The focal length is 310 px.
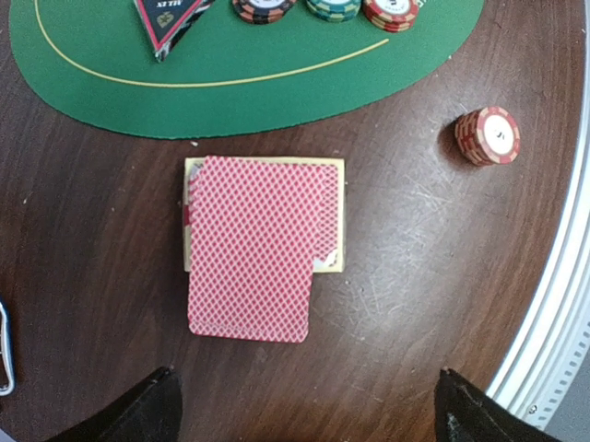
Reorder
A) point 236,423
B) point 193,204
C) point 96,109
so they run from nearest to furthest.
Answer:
point 193,204 → point 96,109 → point 236,423

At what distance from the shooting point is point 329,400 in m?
0.201

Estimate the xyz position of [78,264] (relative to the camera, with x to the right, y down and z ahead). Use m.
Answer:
(-0.161, 0.025, 0.182)

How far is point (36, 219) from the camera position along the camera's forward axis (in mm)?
177

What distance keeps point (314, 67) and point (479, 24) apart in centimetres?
15.6

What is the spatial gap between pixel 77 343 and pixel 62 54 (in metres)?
0.229

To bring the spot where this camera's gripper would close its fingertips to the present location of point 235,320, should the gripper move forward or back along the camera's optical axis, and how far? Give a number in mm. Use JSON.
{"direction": "forward", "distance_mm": 64}

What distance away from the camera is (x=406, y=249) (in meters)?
0.198

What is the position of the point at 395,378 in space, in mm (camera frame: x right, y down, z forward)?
(68, 109, 203)

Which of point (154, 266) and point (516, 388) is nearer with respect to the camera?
point (154, 266)

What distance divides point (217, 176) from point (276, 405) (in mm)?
162

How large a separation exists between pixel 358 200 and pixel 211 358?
0.473 ft

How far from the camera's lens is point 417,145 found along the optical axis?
0.194 metres

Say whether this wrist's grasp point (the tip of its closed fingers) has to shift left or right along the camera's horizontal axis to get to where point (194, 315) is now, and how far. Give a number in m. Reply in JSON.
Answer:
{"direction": "left", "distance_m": 0.059}

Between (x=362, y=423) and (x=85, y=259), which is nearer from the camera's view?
(x=85, y=259)

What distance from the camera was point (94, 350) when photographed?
18.6cm

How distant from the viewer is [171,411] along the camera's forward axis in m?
0.086

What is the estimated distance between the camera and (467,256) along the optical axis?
202 mm

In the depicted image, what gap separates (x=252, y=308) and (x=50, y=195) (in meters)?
0.176

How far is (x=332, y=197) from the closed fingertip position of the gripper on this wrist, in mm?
107

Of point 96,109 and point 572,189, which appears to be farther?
point 572,189

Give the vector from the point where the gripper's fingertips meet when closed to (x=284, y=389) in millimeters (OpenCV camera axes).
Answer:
(-14, 59, 105)

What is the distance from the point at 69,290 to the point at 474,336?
309 millimetres

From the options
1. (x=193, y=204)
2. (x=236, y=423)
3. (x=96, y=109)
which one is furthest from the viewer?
(x=236, y=423)

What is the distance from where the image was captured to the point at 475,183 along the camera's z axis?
19.9cm

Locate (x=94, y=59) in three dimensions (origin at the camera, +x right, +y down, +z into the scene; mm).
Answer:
(-155, -127, 171)

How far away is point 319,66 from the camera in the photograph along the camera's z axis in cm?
18.4
